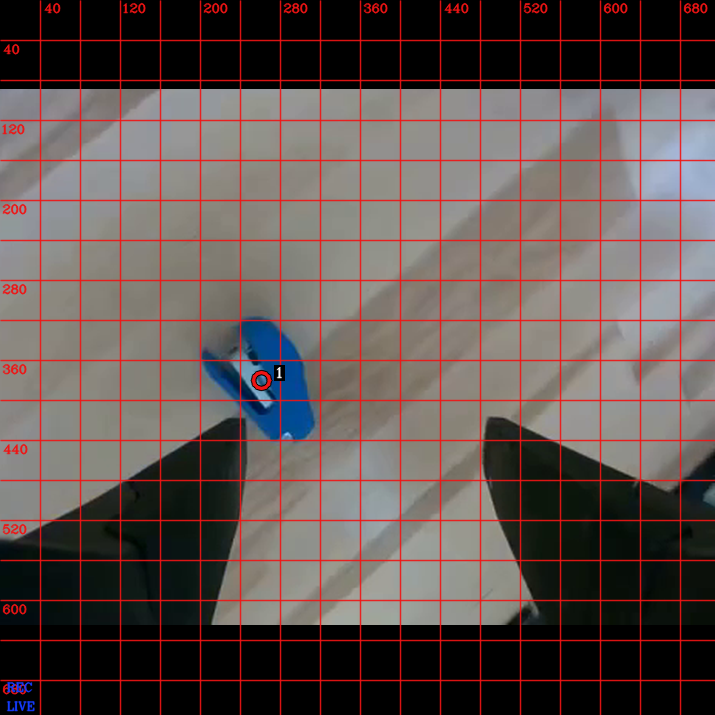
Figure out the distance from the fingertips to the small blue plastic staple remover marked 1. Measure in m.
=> 0.048m.
